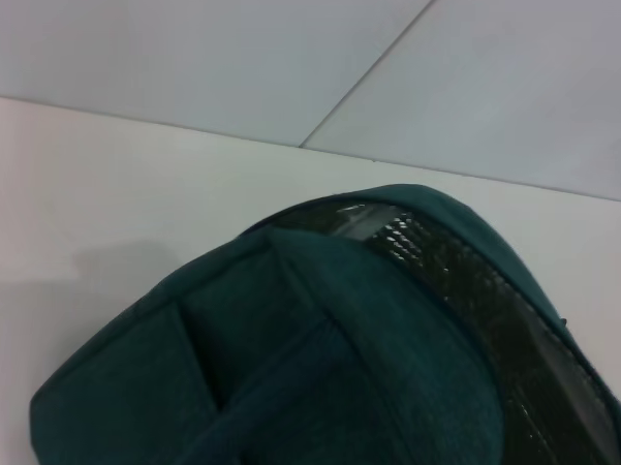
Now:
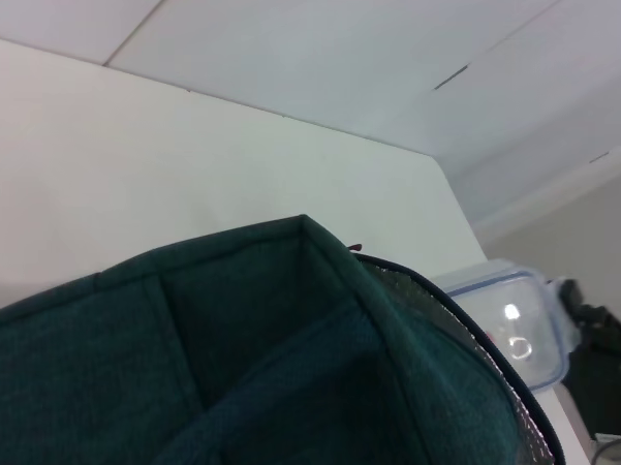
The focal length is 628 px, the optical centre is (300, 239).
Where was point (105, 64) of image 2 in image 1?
[301, 146]
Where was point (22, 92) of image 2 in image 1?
[234, 180]
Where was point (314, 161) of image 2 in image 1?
[496, 219]
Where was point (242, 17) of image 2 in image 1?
[428, 91]
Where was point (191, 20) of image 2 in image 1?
[380, 100]
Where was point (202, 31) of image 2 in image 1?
[389, 108]
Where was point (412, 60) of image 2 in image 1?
[604, 111]
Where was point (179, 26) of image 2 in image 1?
[368, 106]
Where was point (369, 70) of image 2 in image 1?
[555, 125]
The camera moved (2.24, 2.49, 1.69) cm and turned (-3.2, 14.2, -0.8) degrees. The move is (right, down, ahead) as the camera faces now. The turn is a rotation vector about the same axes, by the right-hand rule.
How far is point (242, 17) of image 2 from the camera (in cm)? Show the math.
In image 1: (428, 91)
Lens distortion: small
Corrected for the turn = (428, 91) rotated by (3.2, -14.2, 0.8) degrees = (274, 57)
Parallax in y = 57 − 17 = 40 px
Pixels from centre = 57 − 239 = -182 px
Depth = (focal length × move down − pixels from centre × move ahead) ÷ parallax = (628 × 2.49 − (-182) × 1.69) ÷ 40 = (1563.72 − (-307.58)) ÷ 40 = 1871.3 ÷ 40 = 46.8 cm
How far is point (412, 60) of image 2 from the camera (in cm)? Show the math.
In image 1: (604, 111)
Lens distortion: small
Corrected for the turn = (604, 111) rotated by (3.2, -14.2, 0.8) degrees = (433, 89)
Parallax in y = 89 − 60 = 29 px
Pixels from centre = 89 − 239 = -150 px
Depth = (focal length × move down − pixels from centre × move ahead) ÷ parallax = (628 × 2.49 − (-150) × 1.69) ÷ 29 = (1563.72 − (-253.5)) ÷ 29 = 1817.22 ÷ 29 = 62.7 cm
